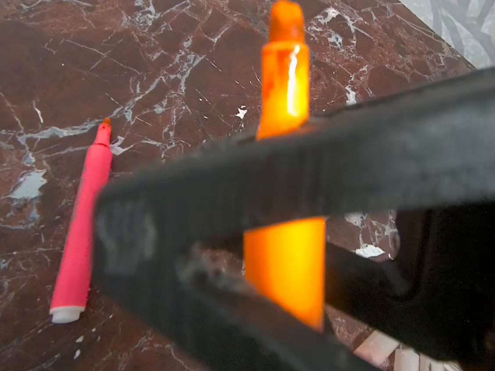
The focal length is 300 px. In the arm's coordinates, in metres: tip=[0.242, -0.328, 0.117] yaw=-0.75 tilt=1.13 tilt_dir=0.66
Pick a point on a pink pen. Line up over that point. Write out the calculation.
Pink pen: at (75, 264)
Going straight down, the gripper lands at: (224, 350)
Offset right in the picture ~ -0.089 m
Offset up in the picture ~ 0.035 m
Picture right, in the arm's axes = (cos(yaw), sin(yaw)) = (cos(-0.75), sin(-0.75)) = (0.732, -0.682)
Picture up, in the arm's axes = (-sin(yaw), cos(yaw)) = (0.682, 0.732)
Move = offset right * picture right + offset up * picture up = -0.089 * (0.732, -0.682) + 0.035 * (0.682, 0.732) = (-0.041, 0.086) m
Goal = tip + move = (0.242, -0.328) + (-0.041, 0.086) = (0.201, -0.242) m
Length of the move = sqrt((-0.041)**2 + 0.086**2) = 0.095 m
Lined up to begin with (within 0.02 m)? 0.095 >= 0.02, so no
